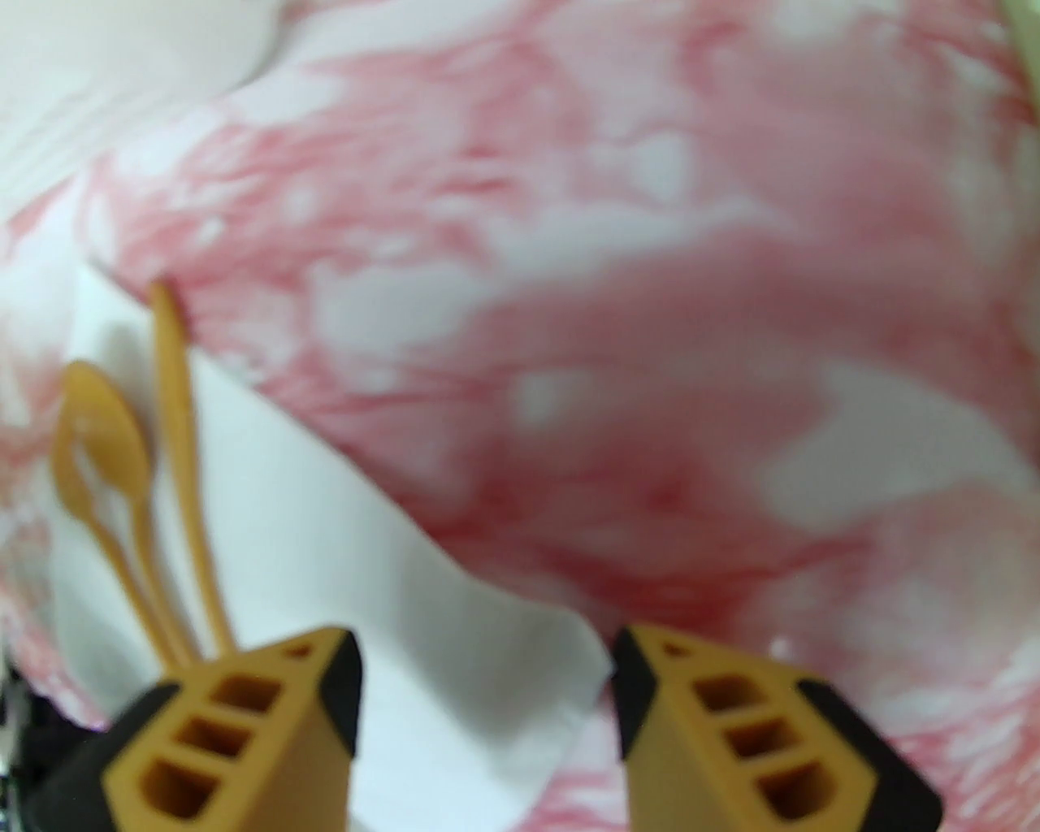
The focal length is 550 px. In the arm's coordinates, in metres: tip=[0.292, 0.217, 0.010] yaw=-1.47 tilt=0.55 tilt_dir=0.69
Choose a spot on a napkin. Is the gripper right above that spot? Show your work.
Napkin: at (482, 680)
Going straight down, the gripper lands at: (517, 636)
Gap right in the image: about -0.008 m
Gap up in the image: about -0.013 m
Image right, in the arm's axes = (cos(yaw), sin(yaw)) = (cos(-1.47), sin(-1.47)) = (0.101, -0.995)
Image up, in the arm's axes = (-sin(yaw), cos(yaw)) = (0.995, 0.101)
Move = gap right * image right + gap up * image up = -0.008 * (0.101, -0.995) + (-0.013) * (0.995, 0.101) = (-0.014, 0.007) m
New position = tip + move = (0.292, 0.217) + (-0.014, 0.007) = (0.278, 0.224) m
Length of the move = sqrt((-0.014)^2 + 0.007^2) = 0.016 m
Lined up (within 0.02 m)? 0.016 < 0.02, so yes
